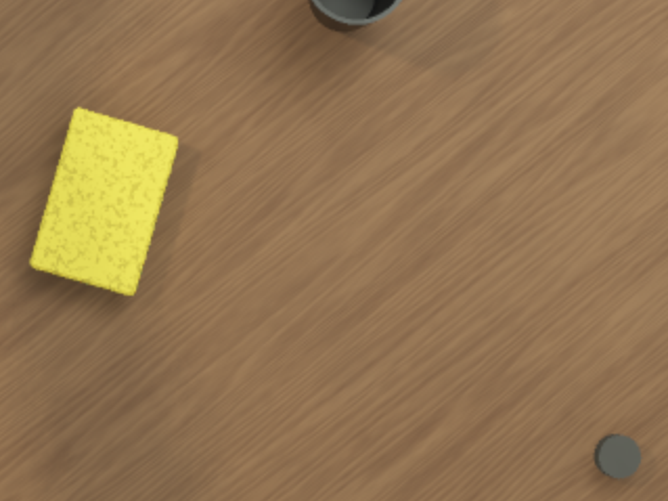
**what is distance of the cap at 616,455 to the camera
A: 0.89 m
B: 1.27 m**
B

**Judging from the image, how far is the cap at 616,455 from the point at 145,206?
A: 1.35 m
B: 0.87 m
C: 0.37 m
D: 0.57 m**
C

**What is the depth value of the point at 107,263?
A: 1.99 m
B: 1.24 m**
B

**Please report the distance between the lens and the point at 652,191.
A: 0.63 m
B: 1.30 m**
B

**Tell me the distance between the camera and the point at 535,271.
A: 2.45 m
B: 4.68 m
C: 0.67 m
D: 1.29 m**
D

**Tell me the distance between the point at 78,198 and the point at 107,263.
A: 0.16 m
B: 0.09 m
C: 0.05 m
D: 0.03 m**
C

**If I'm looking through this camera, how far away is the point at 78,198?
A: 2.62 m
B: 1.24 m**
B

